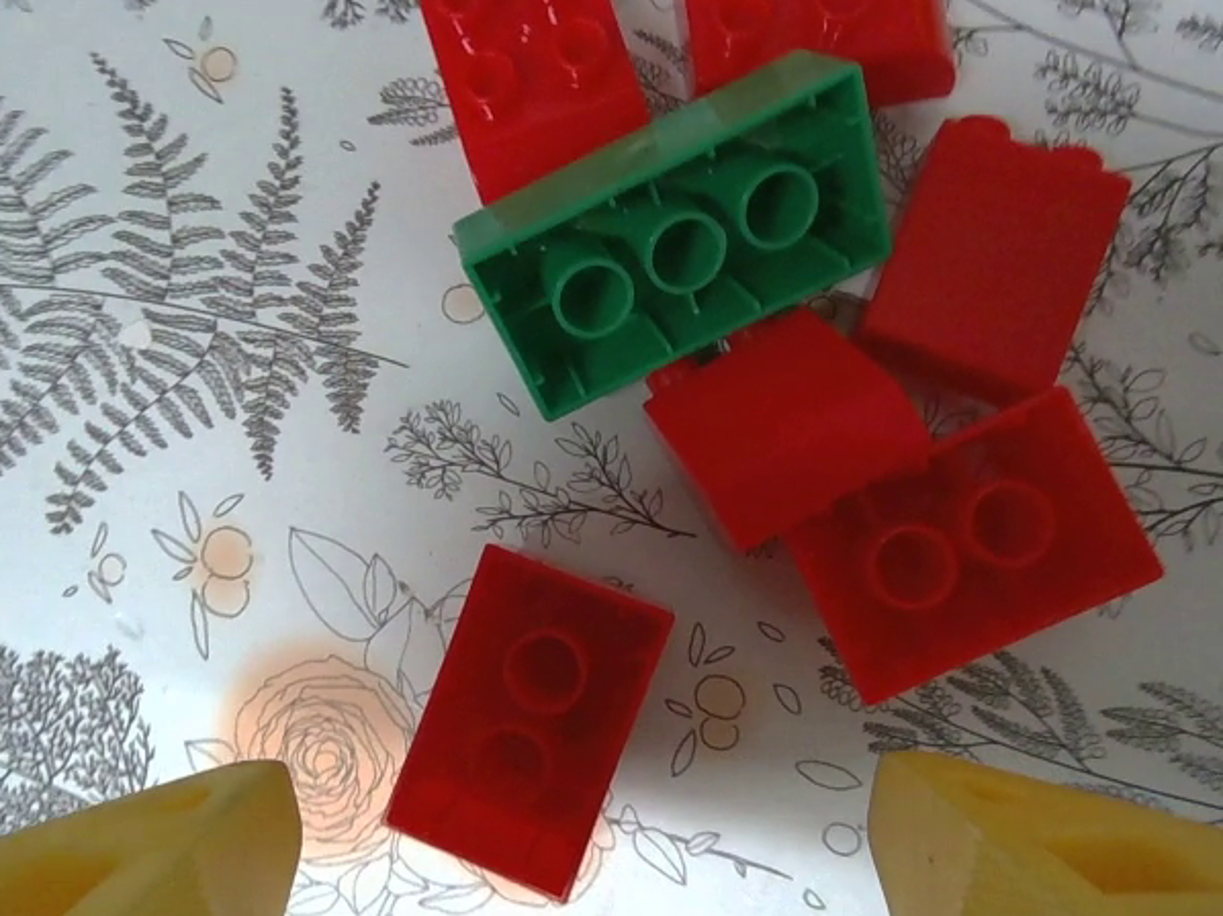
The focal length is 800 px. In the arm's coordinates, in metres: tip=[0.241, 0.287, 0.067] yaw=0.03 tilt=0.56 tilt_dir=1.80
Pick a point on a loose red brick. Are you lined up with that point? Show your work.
Loose red brick: pixel (528, 720)
Spot straight below the gripper: (607, 741)
Offset right in the image ≈ -0.012 m
Offset up in the image ≈ 0.003 m
Image right, in the arm's axes = (cos(yaw), sin(yaw)) = (cos(0.03), sin(0.03)) = (1.000, 0.030)
Image up, in the arm's axes = (-sin(yaw), cos(yaw)) = (-0.030, 1.000)
Move = offset right × image right + offset up × image up = -0.012 × (1.000, 0.030) + 0.003 × (-0.030, 1.000) = (-0.012, 0.003) m
Target = tip + move = (0.241, 0.287) + (-0.012, 0.003) = (0.229, 0.290) m
Length of the move = √((-0.012)² + 0.003²) = 0.012 m
Lined up (within 0.02 m)? 0.012 < 0.02, so yes
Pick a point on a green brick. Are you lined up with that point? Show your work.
Green brick: pixel (675, 230)
Spot straight below the gripper: (607, 741)
Offset right in the image ≈ 0.013 m
Offset up in the image ≈ 0.081 m
Image right, in the arm's axes = (cos(yaw), sin(yaw)) = (cos(0.03), sin(0.03)) = (1.000, 0.030)
Image up, in the arm's axes = (-sin(yaw), cos(yaw)) = (-0.030, 1.000)
Move = offset right × image right + offset up × image up = 0.013 × (1.000, 0.030) + 0.081 × (-0.030, 1.000) = (0.011, 0.081) m
Target = tip + move = (0.241, 0.287) + (0.011, 0.081) = (0.252, 0.368) m
Length of the move = √(0.011² + 0.081²) = 0.082 m
Lined up (within 0.02 m)? 0.082 ≥ 0.02, so no
